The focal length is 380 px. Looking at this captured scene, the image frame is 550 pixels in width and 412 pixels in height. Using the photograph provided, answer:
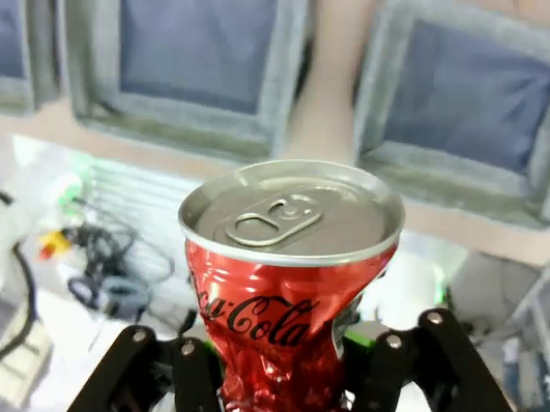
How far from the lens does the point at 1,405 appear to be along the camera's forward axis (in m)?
2.244

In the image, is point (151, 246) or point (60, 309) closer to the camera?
point (151, 246)

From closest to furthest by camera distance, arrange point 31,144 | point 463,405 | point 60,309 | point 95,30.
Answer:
point 463,405 < point 95,30 < point 31,144 < point 60,309

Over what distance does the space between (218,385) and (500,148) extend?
471 millimetres

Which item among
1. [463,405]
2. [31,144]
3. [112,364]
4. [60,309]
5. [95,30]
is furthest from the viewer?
[60,309]

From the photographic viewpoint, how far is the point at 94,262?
940 mm

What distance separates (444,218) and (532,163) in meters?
0.154

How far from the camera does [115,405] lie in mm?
88

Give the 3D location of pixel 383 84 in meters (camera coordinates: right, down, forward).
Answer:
(0.128, -0.142, 0.418)

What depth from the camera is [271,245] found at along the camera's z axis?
0.115 m

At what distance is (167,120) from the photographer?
0.504m

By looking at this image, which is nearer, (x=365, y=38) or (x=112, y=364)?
(x=112, y=364)

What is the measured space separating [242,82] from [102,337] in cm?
88.6

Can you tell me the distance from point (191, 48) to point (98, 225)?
586mm

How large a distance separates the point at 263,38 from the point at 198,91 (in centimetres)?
11.4

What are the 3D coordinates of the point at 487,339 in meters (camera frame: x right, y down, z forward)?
(1.277, 0.799, 1.937)

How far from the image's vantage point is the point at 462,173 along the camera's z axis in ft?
1.501

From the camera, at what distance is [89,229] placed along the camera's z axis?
0.868 meters

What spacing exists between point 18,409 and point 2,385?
0.433 meters

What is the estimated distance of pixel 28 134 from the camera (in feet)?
1.889

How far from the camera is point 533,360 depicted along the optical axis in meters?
1.494

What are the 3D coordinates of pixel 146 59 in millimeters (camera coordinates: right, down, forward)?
(-169, -194, 458)

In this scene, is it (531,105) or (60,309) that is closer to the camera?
(531,105)
